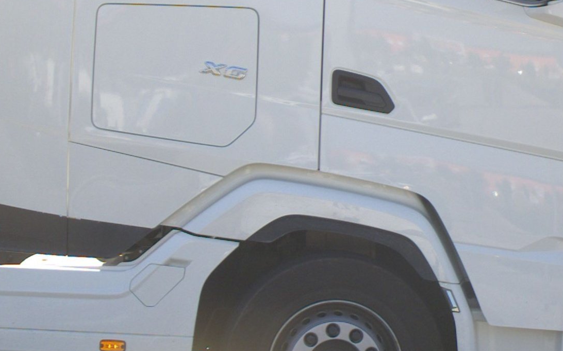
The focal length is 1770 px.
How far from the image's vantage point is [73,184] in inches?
302

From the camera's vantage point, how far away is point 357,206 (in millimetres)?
7542

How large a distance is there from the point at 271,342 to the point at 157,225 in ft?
2.30

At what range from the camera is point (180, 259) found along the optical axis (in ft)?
27.5

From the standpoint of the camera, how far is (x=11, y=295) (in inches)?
302

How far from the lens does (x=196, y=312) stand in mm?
7559

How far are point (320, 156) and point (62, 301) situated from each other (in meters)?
1.29

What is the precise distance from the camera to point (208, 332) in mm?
7670

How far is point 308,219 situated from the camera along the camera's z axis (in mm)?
7579

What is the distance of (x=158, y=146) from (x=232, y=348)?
36.4 inches

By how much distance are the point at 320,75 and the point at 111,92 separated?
909 mm

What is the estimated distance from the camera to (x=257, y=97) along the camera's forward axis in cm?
759

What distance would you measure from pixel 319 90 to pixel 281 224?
0.59 meters

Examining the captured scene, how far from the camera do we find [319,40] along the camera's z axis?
7.54 meters

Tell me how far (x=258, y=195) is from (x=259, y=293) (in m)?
0.43

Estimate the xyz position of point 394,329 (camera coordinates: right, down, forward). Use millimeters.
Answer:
(478, 650, 7493)

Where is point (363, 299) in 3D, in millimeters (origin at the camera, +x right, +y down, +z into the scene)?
(385, 580, 8293)

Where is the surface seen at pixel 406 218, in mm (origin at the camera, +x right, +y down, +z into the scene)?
(536, 183, 7564)
